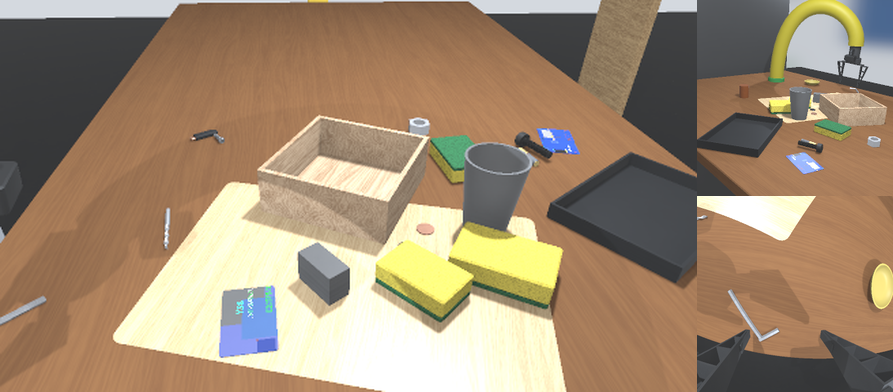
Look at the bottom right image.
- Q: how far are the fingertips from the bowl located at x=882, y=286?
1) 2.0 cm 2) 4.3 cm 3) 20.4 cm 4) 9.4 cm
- 3
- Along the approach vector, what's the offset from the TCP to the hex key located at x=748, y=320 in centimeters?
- 1.4 cm
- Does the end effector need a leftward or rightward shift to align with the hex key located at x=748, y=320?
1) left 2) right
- 1
